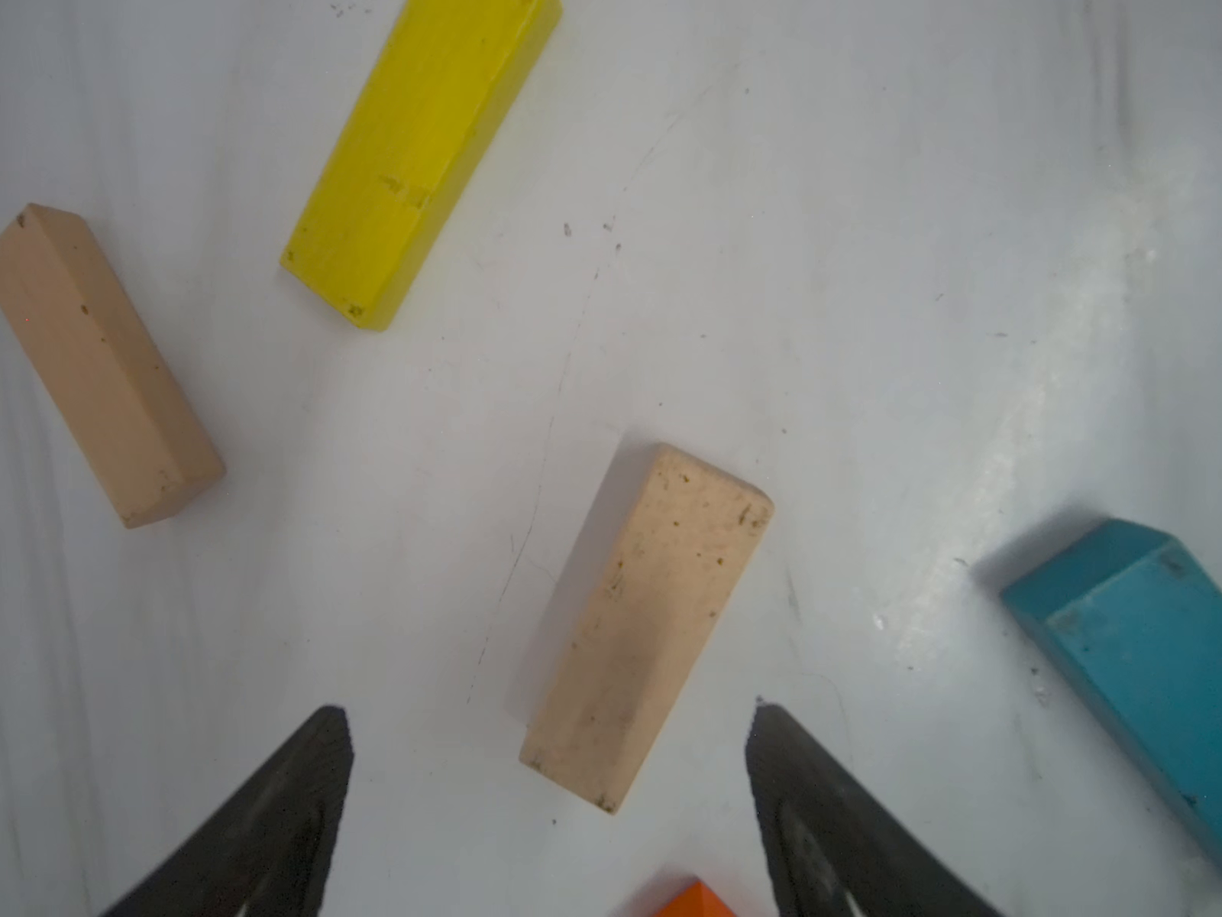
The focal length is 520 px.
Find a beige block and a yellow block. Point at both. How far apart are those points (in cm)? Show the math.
Beige block: pixel (687, 542), depth ≈ 12.3 cm
Yellow block: pixel (463, 49), depth ≈ 11.8 cm
Difference across the image ≈ 11.9 cm
Depth difference = 12.3 - 11.8 = 0.5 cm
Total distance = sqrt(difference across the image^2 + depth difference^2) = sqrt(11.9^2 + 0.5^2) = 11.9 cm
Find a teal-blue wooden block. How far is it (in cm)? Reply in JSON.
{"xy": [1120, 606], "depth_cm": 10.6}
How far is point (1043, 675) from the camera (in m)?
0.12
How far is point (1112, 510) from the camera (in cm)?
11.6
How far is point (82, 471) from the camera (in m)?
0.17
